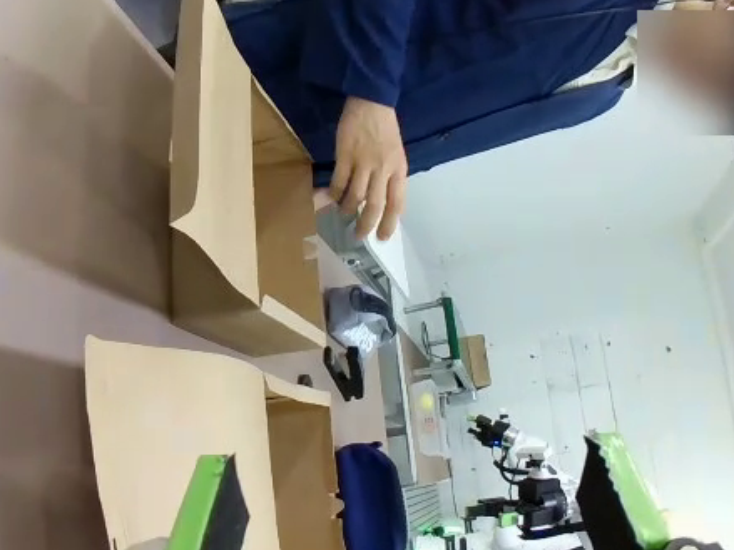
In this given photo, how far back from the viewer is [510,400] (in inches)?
153.65

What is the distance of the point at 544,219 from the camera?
394.7cm

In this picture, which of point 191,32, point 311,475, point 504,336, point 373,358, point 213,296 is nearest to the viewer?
point 191,32

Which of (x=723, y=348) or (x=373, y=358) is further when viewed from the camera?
(x=723, y=348)

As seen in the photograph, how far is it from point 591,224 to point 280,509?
3.83m

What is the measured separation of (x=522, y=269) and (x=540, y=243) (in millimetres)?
235

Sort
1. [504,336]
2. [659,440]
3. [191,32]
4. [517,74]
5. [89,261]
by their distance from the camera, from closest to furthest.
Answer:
[191,32] → [89,261] → [517,74] → [659,440] → [504,336]

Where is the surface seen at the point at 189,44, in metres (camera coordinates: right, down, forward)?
(-0.109, -0.142, 0.343)

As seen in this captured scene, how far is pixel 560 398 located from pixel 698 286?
125.5 centimetres

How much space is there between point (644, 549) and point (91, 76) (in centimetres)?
48.8

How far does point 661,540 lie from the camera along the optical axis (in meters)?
0.09

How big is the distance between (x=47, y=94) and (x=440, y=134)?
0.56 meters

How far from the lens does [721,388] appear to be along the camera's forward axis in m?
3.49

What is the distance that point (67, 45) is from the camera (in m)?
0.41

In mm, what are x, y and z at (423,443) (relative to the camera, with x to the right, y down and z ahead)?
(217, 646, 2251)

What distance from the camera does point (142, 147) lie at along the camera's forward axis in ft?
1.66

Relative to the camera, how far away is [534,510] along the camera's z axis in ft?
3.26

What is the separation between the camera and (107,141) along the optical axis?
1.486ft

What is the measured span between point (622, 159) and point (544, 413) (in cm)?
171.0

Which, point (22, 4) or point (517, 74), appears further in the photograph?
point (517, 74)

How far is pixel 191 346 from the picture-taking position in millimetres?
531

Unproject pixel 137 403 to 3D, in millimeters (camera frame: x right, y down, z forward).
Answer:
(-129, 71, 317)

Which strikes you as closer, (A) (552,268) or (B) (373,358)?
(B) (373,358)
